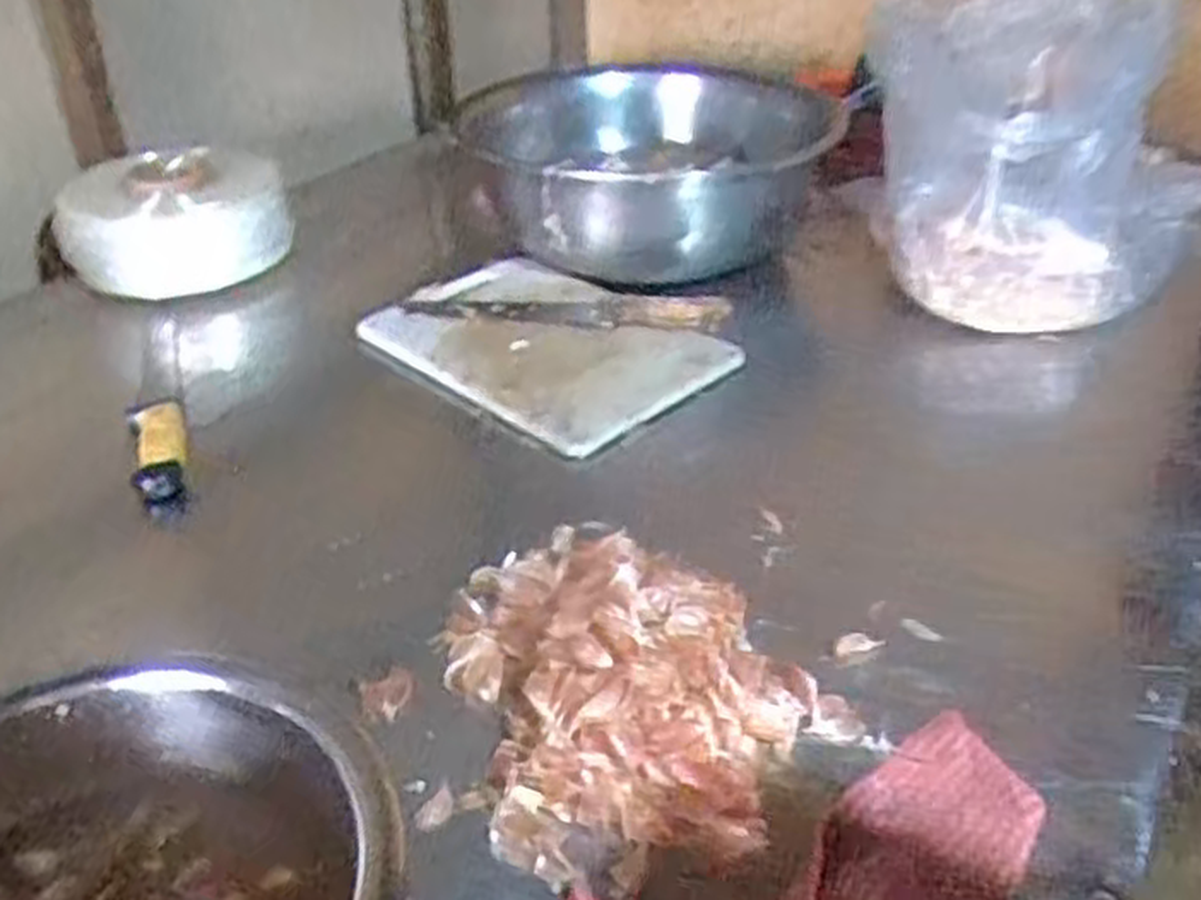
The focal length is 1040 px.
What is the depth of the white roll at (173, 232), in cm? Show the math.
Edges: (54, 240), (291, 206)
Physical size ≈ 26.8 cm
Size in the image = √((291 - 54)² + (240 - 206)²) = 239 px
Depth = focal length × physical size / size in the image = 1040 × 26.8 / 239 = 116.6 cm
